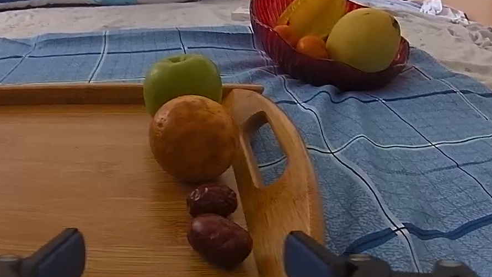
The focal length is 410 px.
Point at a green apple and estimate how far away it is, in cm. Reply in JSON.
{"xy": [183, 80], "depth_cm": 28.2}
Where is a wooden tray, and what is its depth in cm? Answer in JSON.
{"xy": [25, 193], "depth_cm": 23.0}
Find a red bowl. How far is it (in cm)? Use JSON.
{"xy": [306, 61], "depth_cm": 43.1}
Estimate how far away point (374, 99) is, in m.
0.40
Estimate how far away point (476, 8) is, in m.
1.05
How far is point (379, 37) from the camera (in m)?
0.40
